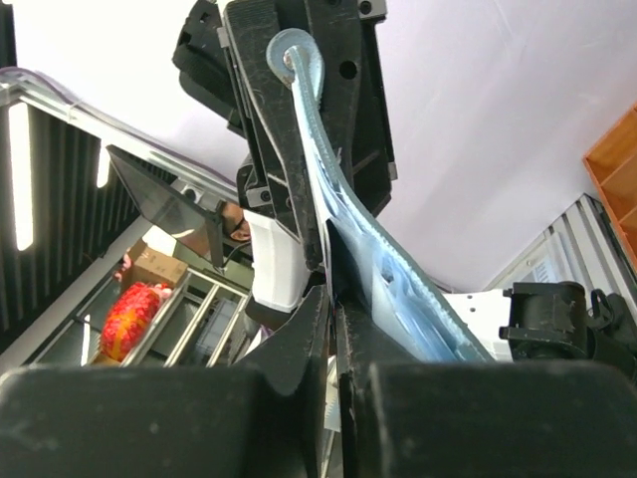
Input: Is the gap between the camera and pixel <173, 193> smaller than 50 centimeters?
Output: no
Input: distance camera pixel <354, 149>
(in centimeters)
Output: 20.0 centimeters
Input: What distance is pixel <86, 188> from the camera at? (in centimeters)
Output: 375.8 centimeters
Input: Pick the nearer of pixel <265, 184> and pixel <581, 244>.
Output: pixel <265, 184>
